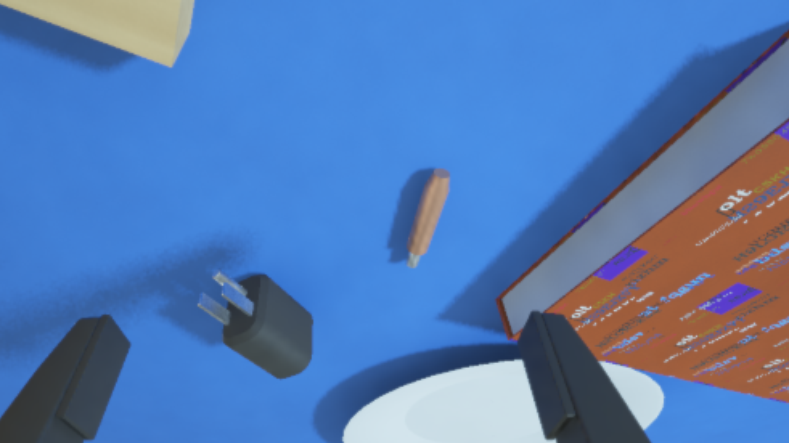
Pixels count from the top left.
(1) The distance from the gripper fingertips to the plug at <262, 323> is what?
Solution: About 0.076 m
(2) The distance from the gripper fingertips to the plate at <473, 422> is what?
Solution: About 0.269 m
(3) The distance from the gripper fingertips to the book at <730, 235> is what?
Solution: About 0.153 m
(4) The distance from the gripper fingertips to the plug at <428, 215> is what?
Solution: About 0.077 m
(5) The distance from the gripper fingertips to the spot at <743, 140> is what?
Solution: About 0.141 m
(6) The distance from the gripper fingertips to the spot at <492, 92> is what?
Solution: About 0.094 m
